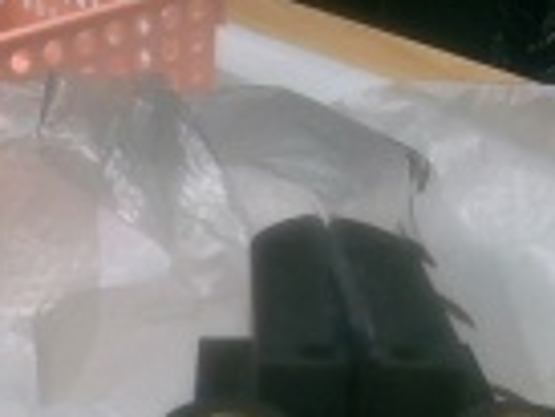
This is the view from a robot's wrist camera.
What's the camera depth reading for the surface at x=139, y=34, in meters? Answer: About 0.385 m.
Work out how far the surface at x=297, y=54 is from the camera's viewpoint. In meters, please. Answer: About 0.548 m.
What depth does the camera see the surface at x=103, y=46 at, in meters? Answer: About 0.374 m.
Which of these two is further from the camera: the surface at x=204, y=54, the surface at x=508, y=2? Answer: The surface at x=508, y=2.
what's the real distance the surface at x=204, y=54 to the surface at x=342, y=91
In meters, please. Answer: About 0.111 m.
